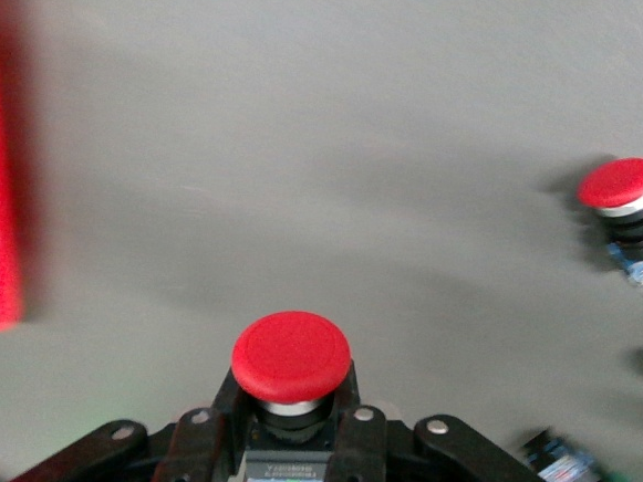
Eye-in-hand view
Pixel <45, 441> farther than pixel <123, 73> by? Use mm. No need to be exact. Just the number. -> 172
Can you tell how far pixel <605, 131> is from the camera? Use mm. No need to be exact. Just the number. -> 247
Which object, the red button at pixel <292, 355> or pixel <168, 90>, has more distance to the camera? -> pixel <168, 90>
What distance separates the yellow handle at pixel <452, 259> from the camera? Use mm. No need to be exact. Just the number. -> Not in frame
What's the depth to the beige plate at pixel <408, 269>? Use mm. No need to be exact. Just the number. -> Beige plate not found
